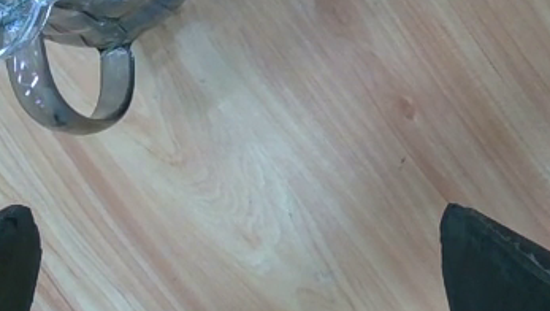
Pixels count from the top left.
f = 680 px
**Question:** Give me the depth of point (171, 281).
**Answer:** Around 32.2 cm.

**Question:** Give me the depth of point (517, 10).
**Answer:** Around 25.5 cm.

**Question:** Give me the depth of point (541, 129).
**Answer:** Around 26.5 cm.

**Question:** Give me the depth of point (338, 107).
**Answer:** Around 28.1 cm.

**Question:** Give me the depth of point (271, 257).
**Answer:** Around 30.7 cm.

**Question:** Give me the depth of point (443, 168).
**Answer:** Around 27.8 cm.

